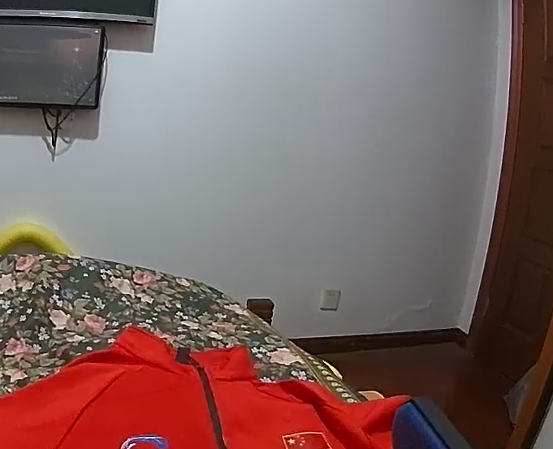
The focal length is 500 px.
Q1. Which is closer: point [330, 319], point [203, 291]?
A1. point [203, 291]

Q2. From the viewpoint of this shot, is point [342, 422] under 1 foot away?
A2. no

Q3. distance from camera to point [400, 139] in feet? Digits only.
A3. 7

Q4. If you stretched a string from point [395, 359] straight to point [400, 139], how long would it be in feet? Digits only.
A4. 3

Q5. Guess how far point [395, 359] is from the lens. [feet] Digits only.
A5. 7

